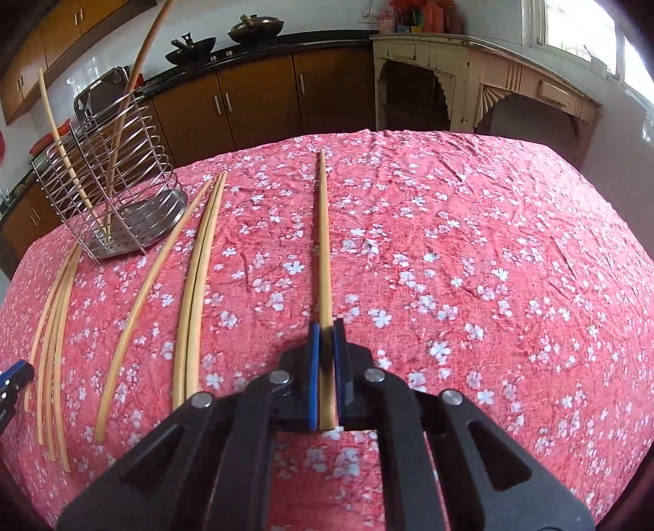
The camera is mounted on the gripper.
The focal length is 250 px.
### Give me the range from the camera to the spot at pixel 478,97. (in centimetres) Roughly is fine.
Roughly 45 centimetres.

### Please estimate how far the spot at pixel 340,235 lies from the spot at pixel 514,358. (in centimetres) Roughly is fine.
Around 14 centimetres.

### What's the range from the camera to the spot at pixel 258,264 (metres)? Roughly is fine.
About 0.17 metres.

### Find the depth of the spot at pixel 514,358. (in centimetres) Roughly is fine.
About 11 centimetres.

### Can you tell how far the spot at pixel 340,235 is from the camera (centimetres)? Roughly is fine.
18 centimetres from the camera.

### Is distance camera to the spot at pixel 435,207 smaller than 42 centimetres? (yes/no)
yes

